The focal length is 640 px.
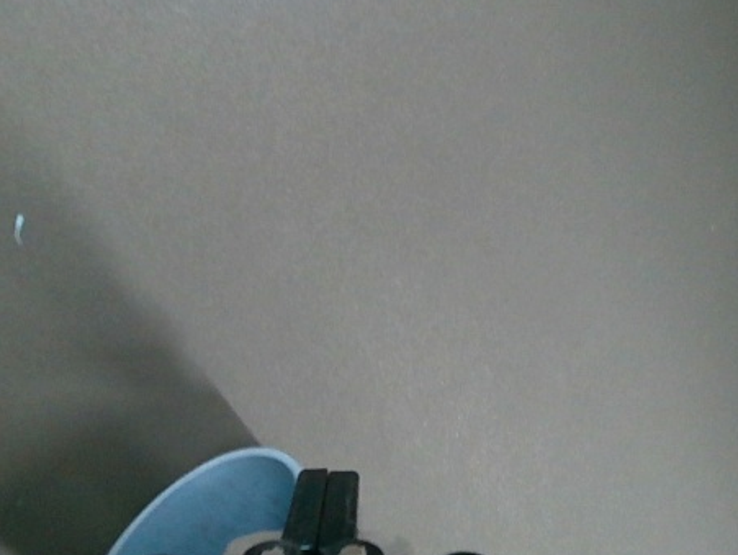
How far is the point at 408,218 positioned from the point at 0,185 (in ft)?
0.413

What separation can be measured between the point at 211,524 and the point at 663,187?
0.217 meters

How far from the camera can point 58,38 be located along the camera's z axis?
17.5cm

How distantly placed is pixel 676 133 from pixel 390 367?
15.4 cm

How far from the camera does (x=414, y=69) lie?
0.215 m

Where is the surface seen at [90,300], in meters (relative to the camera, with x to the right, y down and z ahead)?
(-0.083, 0.007, 0.190)

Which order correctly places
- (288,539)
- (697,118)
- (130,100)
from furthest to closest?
1. (697,118)
2. (130,100)
3. (288,539)

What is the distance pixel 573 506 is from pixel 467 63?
19.4 centimetres

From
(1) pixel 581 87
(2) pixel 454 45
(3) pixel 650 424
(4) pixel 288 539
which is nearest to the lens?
(4) pixel 288 539

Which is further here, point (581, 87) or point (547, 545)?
point (547, 545)

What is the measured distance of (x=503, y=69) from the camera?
8.95 inches

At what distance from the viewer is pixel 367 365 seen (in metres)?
0.228

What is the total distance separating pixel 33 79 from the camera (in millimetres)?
175

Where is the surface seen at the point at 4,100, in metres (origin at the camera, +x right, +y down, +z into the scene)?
(-0.099, -0.048, 0.173)

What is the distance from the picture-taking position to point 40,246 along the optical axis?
0.598ft

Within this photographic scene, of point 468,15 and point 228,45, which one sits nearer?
point 228,45

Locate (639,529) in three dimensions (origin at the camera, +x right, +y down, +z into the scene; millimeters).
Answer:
(129, 120, 297)

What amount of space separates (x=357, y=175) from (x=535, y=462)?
0.474ft

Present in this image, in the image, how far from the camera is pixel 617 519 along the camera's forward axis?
0.952ft

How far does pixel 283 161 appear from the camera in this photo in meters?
0.204

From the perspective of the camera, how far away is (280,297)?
0.212m

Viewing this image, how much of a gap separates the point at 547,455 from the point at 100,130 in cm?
21.1

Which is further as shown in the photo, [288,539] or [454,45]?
[454,45]
